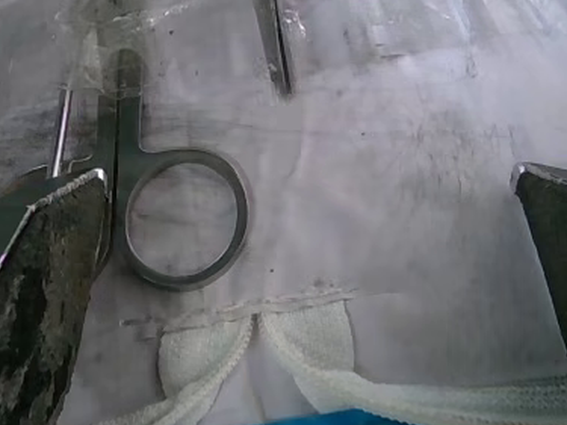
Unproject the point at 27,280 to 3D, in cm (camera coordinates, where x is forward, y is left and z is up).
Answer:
(6.9, 3.0, -0.8)

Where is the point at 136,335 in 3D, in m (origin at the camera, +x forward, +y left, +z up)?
(0.095, 0.023, -0.019)

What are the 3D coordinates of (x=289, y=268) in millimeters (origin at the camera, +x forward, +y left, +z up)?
(99, -1, -9)

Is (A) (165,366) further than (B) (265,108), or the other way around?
(B) (265,108)

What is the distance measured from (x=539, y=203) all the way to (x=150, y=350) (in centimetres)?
6.4

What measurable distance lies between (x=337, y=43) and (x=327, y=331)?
59 millimetres

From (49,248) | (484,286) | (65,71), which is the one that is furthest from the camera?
(65,71)

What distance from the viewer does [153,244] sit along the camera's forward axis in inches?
4.02

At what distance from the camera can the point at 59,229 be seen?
0.081 metres

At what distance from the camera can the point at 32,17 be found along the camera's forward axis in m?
0.124

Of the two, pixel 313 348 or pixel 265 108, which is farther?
pixel 265 108

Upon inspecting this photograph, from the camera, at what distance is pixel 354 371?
0.297ft

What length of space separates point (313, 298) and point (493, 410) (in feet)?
0.097

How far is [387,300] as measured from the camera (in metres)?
0.096

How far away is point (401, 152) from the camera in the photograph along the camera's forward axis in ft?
0.353

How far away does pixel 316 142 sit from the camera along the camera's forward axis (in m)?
0.110

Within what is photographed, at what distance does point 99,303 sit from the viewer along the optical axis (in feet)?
0.318

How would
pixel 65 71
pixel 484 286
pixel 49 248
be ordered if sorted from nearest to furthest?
1. pixel 49 248
2. pixel 484 286
3. pixel 65 71

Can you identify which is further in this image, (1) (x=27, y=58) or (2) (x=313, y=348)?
(1) (x=27, y=58)

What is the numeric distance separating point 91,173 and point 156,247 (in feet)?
0.055

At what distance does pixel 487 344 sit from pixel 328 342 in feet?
0.078

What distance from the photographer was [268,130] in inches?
4.40

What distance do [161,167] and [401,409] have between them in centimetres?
5.7
